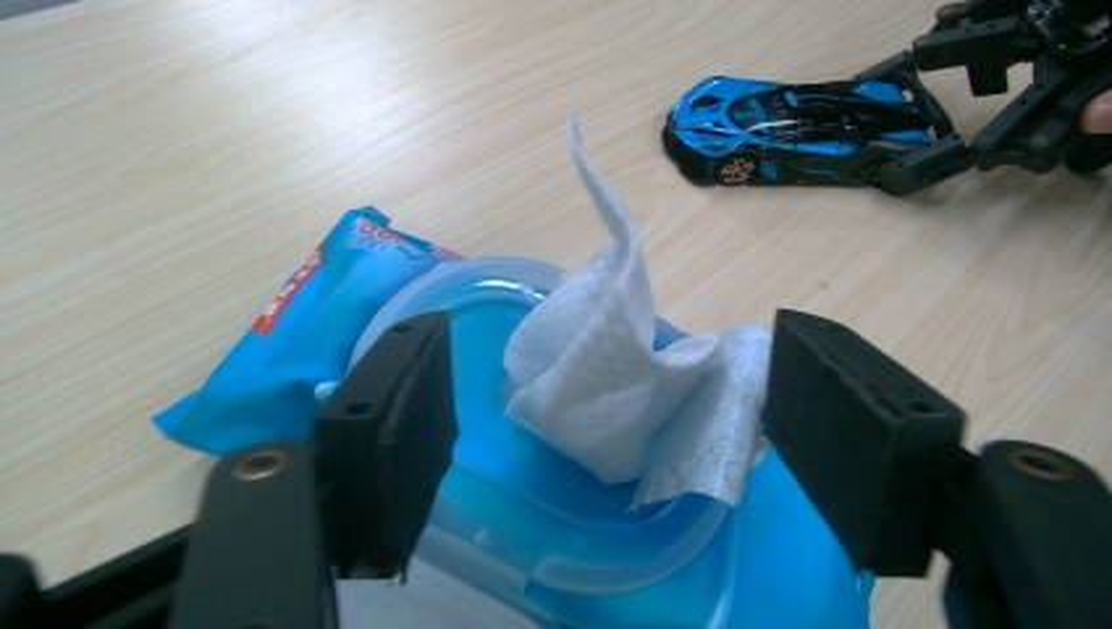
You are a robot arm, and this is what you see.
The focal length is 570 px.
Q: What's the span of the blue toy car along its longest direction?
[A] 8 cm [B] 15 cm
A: B
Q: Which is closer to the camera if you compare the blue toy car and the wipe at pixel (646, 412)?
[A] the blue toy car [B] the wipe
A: B
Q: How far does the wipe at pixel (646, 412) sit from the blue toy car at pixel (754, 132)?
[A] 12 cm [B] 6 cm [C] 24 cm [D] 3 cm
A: C
